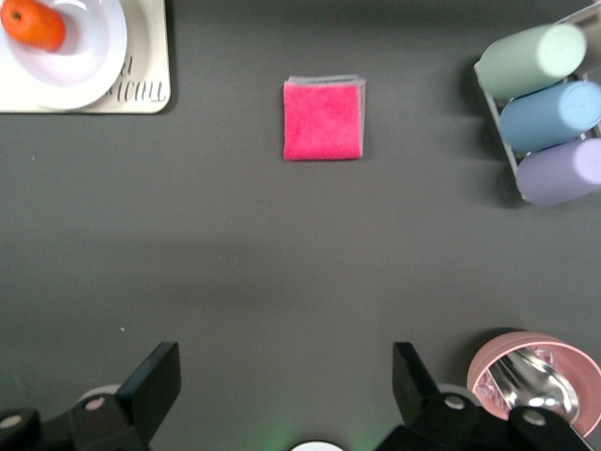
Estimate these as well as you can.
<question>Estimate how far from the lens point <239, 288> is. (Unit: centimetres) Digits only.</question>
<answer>62.6</answer>
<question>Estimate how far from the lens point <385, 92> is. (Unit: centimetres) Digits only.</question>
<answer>54.3</answer>
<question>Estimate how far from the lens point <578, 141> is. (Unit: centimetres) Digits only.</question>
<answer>41.8</answer>
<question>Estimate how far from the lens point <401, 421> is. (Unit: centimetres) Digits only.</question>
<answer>65.3</answer>
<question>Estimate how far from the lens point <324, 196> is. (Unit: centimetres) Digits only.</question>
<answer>58.2</answer>
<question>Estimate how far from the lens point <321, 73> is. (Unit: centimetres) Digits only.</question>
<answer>54.4</answer>
